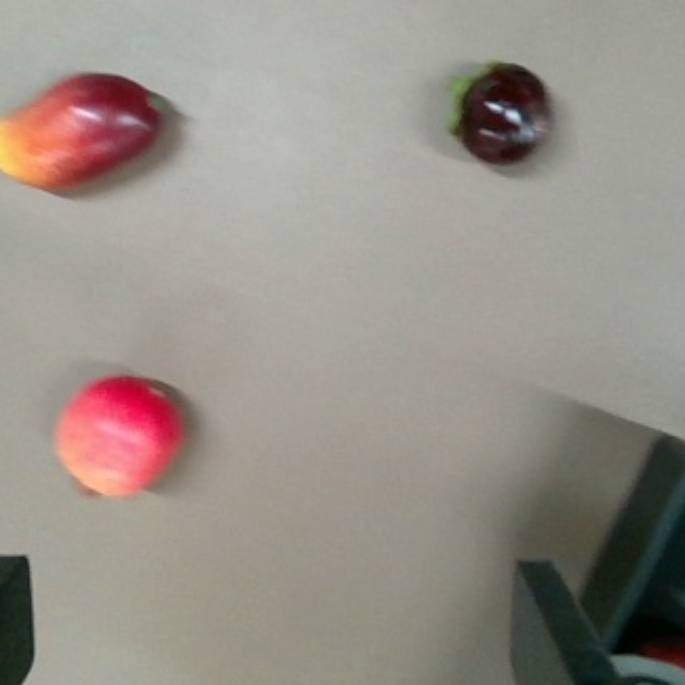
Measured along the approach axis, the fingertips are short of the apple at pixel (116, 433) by 35 cm.
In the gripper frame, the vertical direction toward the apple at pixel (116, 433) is down.
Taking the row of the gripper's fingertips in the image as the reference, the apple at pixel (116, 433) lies above it.
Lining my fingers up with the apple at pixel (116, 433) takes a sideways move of 12 cm left.
